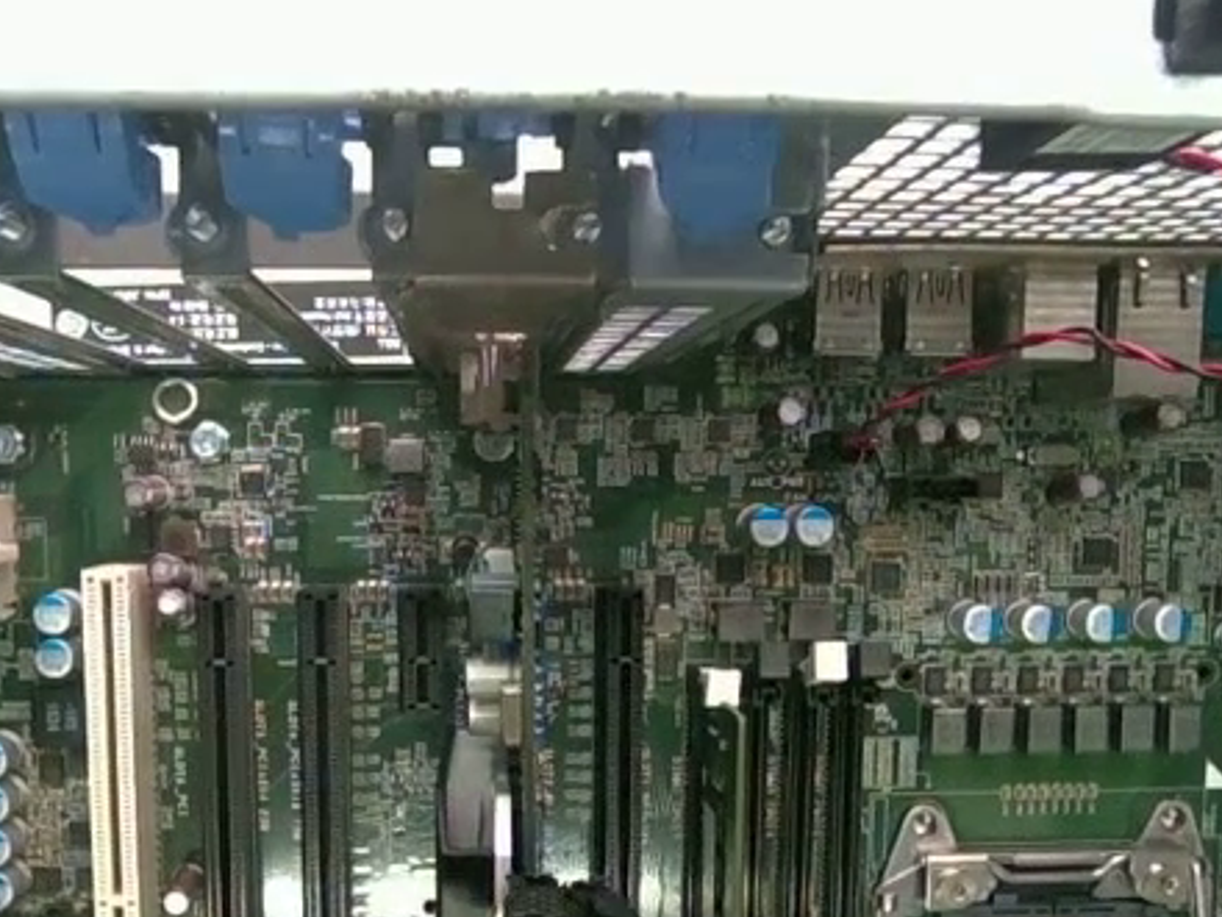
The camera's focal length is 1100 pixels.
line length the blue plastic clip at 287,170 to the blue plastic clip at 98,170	0.02 m.
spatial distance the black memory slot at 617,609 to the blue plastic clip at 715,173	0.13 m.
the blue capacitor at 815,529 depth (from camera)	0.22 m.
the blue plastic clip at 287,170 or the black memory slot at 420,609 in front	The blue plastic clip.
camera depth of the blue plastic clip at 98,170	0.10 m.
